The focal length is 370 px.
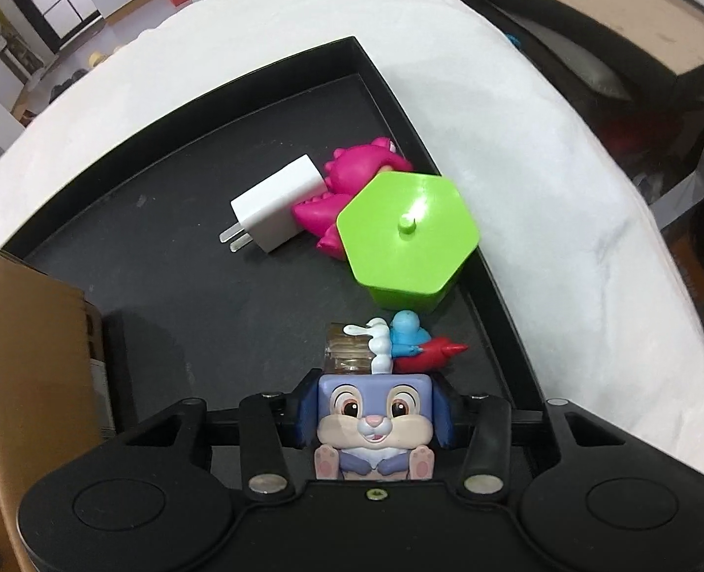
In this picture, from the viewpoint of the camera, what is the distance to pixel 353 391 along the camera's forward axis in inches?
4.55

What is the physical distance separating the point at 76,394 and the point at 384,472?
0.166m

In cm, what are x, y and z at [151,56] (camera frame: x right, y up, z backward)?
(-25.4, 28.2, -34.1)

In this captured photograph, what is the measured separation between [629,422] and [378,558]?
0.160 meters

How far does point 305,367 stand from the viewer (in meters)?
0.177

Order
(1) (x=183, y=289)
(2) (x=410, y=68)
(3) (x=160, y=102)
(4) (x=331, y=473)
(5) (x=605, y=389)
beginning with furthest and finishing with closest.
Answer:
(3) (x=160, y=102) > (2) (x=410, y=68) > (1) (x=183, y=289) > (5) (x=605, y=389) > (4) (x=331, y=473)

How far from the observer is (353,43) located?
0.210 m

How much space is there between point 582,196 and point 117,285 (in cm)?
29.9

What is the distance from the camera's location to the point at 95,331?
189 millimetres

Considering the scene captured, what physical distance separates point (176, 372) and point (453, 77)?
0.259m

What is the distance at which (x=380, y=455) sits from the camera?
0.106m

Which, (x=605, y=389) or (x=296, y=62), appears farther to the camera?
(x=296, y=62)

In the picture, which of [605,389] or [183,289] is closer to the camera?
[605,389]

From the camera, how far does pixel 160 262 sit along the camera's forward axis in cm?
21.6

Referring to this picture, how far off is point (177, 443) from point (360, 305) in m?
0.123

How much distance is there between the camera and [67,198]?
0.776 ft

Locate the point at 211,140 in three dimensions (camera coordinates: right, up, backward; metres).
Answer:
(-0.104, 0.106, -0.242)

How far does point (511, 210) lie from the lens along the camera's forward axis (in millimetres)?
178

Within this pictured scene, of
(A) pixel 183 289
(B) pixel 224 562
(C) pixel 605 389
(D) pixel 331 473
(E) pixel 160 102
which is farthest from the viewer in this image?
(E) pixel 160 102

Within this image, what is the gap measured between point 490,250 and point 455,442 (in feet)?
0.357

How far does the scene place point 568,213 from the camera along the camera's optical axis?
0.559 ft

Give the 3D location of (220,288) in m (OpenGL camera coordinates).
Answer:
(-0.075, -0.001, -0.201)

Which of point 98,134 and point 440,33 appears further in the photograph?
point 98,134
